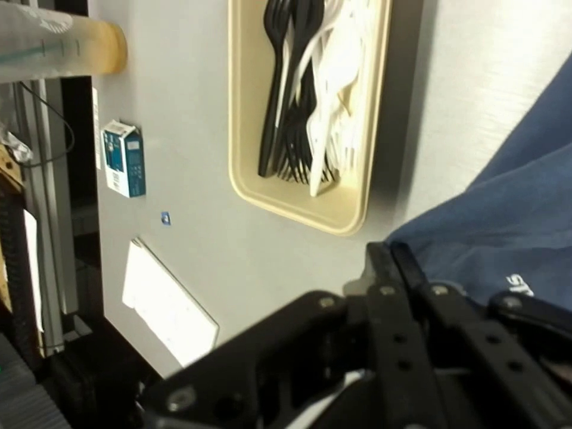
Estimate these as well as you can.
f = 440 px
* **the small blue-white box at (124, 157) camera distance:** 60.4 cm
* **the small blue-white box at (124, 157) to point (43, 329) straight line:** 50.0 cm
* **point (43, 329) distance to camera:** 89.6 cm
* **closer to camera (point (527, 21) vs point (401, 242)):** point (401, 242)
